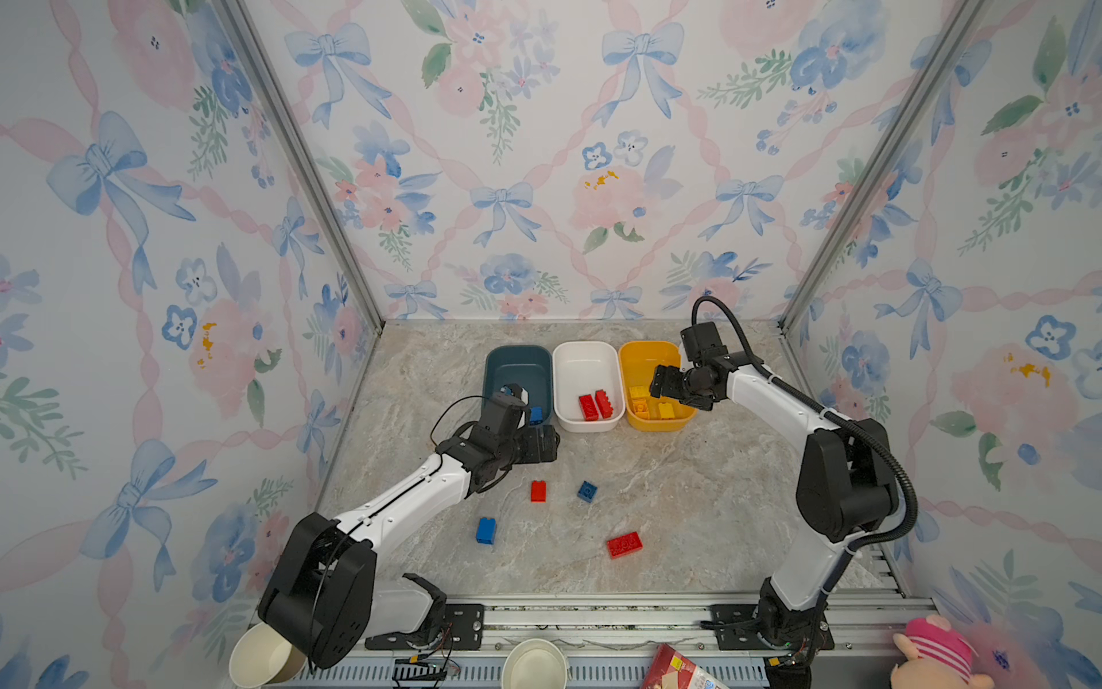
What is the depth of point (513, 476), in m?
0.937
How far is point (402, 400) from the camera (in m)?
1.064
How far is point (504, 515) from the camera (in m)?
0.883
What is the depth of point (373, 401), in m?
1.064
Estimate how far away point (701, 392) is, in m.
0.793
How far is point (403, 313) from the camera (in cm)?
125.2
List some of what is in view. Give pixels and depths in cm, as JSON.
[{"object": "red lego brick", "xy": [606, 409], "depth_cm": 102.4}, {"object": "yellow round lego piece", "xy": [639, 405], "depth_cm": 100.6}, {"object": "dark blue square lego", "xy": [587, 490], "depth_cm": 89.9}, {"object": "blue lego brick", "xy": [486, 527], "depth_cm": 85.3}, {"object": "small red lego brick", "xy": [539, 488], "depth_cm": 91.5}, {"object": "red lego brick", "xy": [620, 546], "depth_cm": 83.2}]
